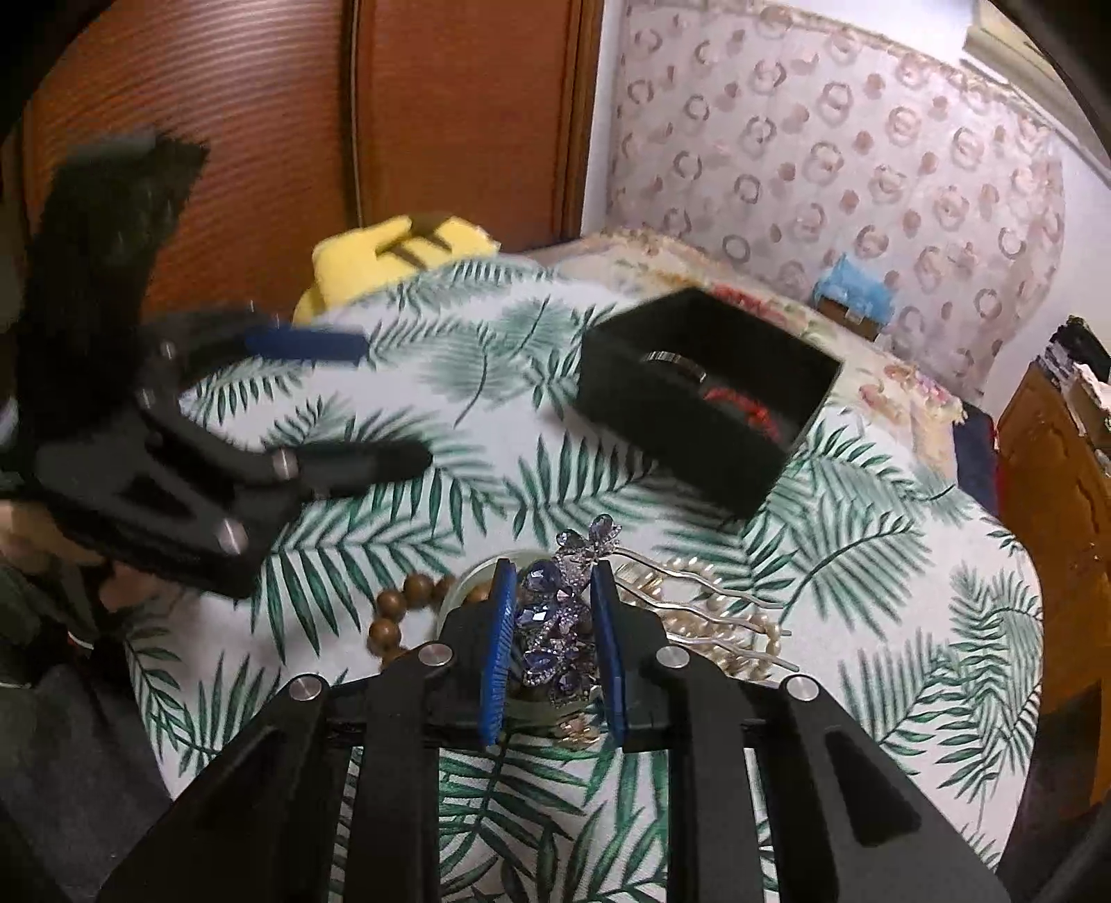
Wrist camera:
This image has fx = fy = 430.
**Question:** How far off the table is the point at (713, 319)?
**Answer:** 3.9 cm

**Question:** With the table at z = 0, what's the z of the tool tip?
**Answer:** 5.1 cm

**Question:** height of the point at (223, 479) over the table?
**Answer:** 10.3 cm

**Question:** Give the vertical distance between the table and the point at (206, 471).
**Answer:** 10.5 cm

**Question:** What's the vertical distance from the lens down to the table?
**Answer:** 17.1 cm

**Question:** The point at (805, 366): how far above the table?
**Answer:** 4.0 cm

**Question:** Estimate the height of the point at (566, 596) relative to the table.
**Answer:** 6.2 cm

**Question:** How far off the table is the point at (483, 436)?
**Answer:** 0.0 cm

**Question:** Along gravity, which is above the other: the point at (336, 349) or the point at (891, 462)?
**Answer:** the point at (336, 349)

